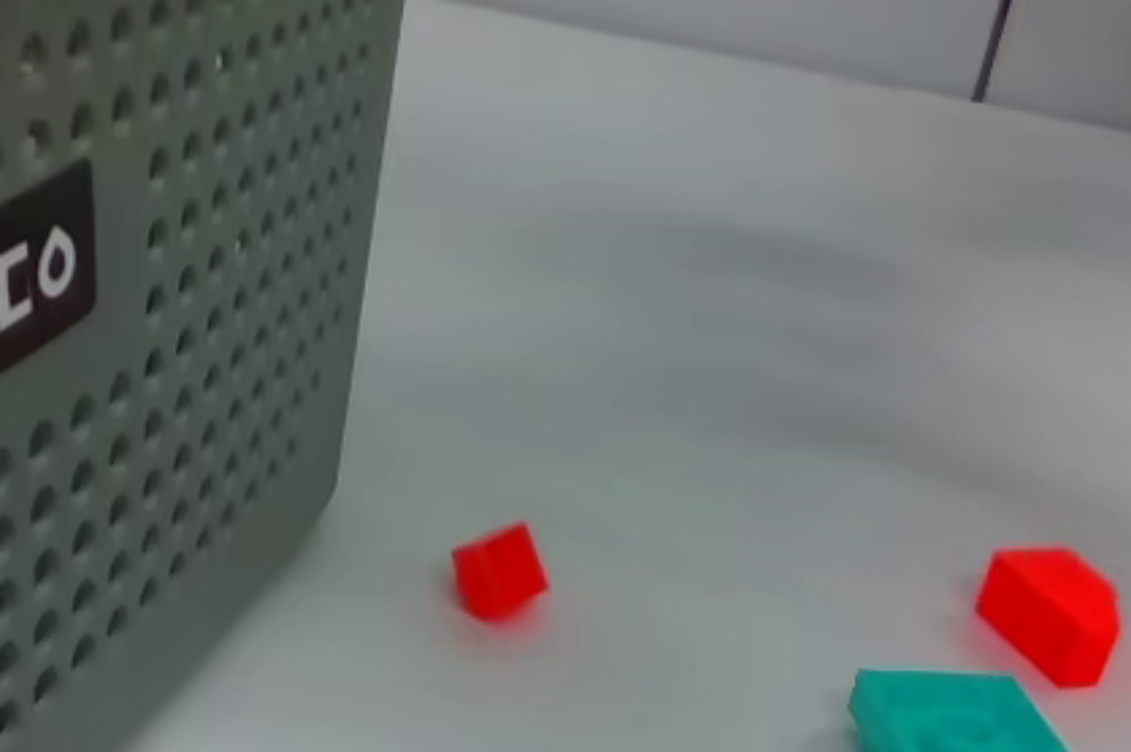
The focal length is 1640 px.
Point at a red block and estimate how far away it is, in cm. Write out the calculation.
Position in the image: (1048, 599)
Opposite edges: (995, 554), (1107, 656)
Span in the image = sqrt((1107 - 995)**2 + (656 - 554)**2) = 151 px
Actual span ~ 3.2 cm
Depth = focal length * actual span / span in the image = 1640 * 3.2 / 151 = 34.8 cm
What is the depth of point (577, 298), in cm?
51.7
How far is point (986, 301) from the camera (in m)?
0.553
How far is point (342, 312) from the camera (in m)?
0.328
